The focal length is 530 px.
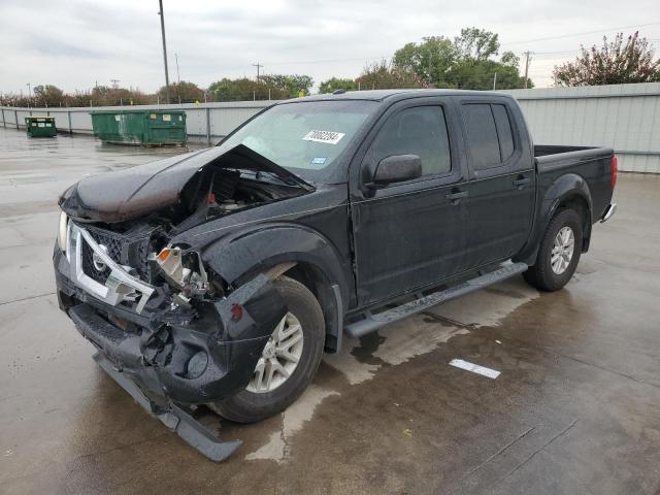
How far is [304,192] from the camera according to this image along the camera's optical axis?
3277 millimetres

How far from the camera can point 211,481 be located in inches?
107

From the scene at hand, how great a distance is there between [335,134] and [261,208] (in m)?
0.98

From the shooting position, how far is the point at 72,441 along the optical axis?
10.00ft

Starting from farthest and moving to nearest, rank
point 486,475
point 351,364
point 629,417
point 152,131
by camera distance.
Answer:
point 152,131 → point 351,364 → point 629,417 → point 486,475

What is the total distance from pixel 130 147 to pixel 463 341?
24699 millimetres

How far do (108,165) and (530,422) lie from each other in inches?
669

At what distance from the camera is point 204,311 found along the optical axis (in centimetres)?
267

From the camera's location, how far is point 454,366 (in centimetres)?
393

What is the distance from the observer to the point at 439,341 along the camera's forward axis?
4.36m

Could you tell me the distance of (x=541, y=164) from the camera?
16.3 ft

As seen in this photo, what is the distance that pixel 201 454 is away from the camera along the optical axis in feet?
9.67

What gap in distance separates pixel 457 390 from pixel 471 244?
127 centimetres

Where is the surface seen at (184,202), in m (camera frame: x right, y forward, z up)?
(-0.81, 2.96, 0.25)

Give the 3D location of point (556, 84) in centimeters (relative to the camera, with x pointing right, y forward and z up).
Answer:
(968, 2286, 699)

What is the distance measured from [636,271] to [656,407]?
10.6ft

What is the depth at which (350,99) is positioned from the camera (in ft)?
13.2

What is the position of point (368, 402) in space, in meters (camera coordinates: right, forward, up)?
(0.25, 3.44, -1.00)

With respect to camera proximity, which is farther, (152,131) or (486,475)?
(152,131)

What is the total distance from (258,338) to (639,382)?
2702 mm

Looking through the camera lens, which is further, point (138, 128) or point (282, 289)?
point (138, 128)

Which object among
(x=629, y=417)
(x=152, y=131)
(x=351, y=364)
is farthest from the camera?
(x=152, y=131)

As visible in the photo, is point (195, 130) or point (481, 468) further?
point (195, 130)
